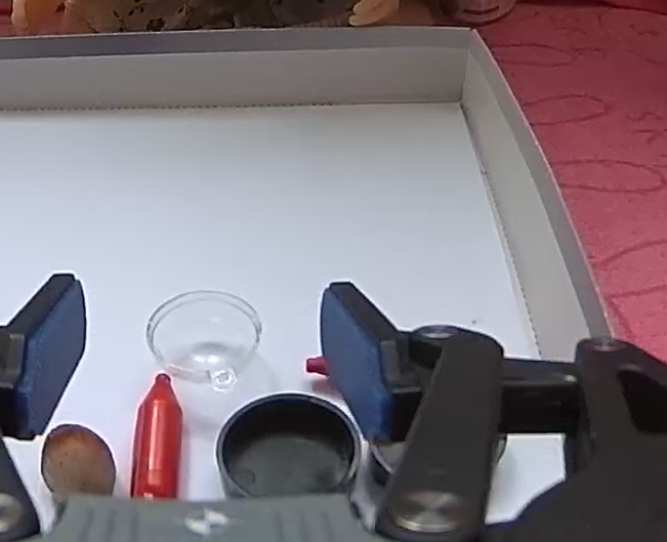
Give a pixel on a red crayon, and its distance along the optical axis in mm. x=159, y=436, 182 mm
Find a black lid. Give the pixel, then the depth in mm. x=289, y=447, 185 mm
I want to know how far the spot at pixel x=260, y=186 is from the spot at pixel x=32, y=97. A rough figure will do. 117 mm
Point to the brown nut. x=79, y=462
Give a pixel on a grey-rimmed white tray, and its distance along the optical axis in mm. x=538, y=165, 232 mm
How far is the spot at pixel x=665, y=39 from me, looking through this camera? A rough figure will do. 377 mm
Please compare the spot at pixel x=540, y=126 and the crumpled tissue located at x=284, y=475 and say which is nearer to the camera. no crumpled tissue in view
